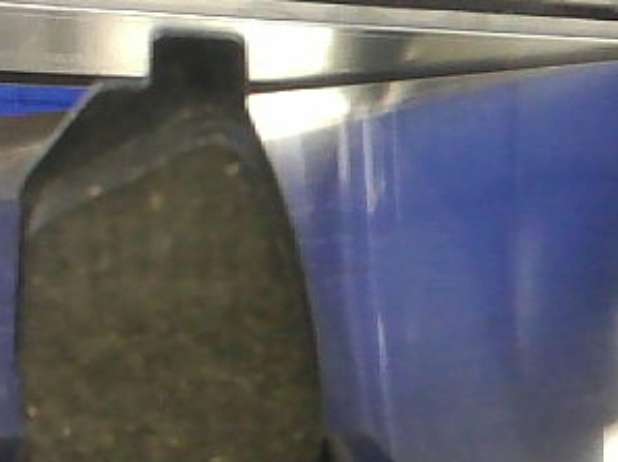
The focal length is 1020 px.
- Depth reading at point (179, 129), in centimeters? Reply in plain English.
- About 10 cm.
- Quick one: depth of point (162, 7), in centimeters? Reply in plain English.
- About 57 cm.
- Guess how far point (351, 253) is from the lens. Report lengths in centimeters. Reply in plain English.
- That's 49 cm.
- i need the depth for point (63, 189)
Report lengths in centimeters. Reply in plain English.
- Somewhere near 10 cm.
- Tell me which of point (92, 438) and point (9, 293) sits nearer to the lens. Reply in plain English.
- Point (92, 438) is nearer the lens.
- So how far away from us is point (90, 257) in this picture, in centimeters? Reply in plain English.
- Somewhere near 10 cm.
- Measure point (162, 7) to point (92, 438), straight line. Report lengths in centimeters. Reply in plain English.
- approx 49 cm
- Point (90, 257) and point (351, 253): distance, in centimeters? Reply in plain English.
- ~39 cm
